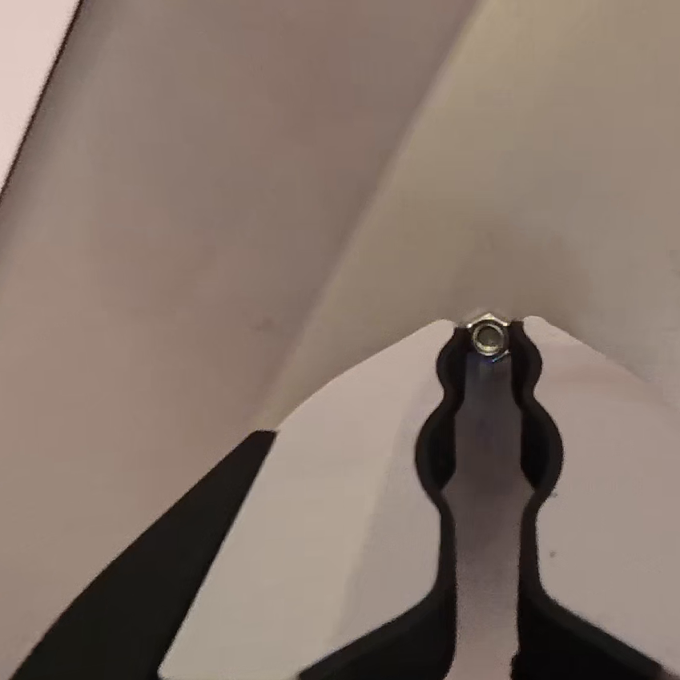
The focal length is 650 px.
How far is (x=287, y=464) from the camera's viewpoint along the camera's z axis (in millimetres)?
92

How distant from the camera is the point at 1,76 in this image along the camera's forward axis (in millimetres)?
151

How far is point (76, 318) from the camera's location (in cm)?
16.2

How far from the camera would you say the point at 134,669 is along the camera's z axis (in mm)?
69

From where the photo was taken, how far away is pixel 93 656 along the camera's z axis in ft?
0.23

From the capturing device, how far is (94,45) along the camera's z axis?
14.9 centimetres

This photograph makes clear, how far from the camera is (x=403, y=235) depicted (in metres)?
0.14

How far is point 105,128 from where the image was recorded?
15.2 centimetres
